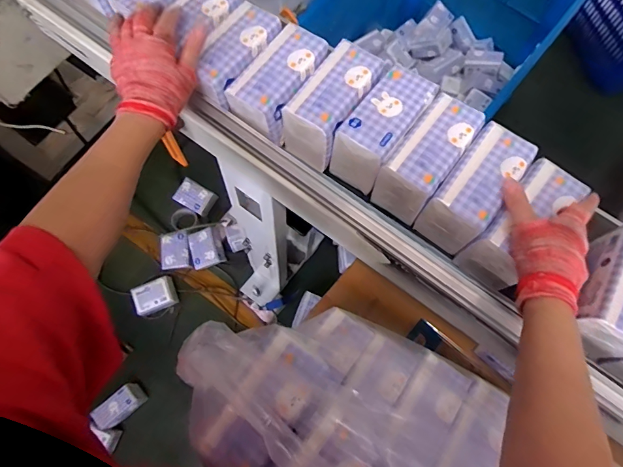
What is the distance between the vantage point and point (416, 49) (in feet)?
4.745

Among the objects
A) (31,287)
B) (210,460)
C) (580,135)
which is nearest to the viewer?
(31,287)

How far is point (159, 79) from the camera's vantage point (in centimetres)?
41.0

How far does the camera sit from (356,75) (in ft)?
1.453

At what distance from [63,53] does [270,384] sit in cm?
71.9

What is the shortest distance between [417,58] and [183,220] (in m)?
1.031

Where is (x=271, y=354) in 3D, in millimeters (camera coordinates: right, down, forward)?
(-35, 106, 347)

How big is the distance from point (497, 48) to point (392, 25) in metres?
0.408

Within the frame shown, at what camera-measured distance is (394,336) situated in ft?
1.465

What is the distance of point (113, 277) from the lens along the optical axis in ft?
4.076

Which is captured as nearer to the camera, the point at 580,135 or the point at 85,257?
the point at 85,257

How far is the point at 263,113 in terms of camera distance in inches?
16.85

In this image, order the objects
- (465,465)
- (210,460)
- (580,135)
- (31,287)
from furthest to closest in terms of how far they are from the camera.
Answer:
(580,135)
(465,465)
(210,460)
(31,287)

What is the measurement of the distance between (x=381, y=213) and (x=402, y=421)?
0.237 m

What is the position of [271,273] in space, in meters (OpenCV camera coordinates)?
(-0.120, 0.120, 1.190)

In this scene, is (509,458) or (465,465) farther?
(465,465)

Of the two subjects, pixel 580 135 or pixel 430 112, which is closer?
pixel 430 112

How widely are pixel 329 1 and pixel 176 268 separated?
953mm

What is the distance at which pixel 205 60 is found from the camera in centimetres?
44.1

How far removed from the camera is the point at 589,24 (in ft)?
5.192

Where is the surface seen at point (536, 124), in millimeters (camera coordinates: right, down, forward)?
(846, -412, 1497)

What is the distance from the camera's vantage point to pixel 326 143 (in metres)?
0.438

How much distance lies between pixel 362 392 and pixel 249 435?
0.461 ft
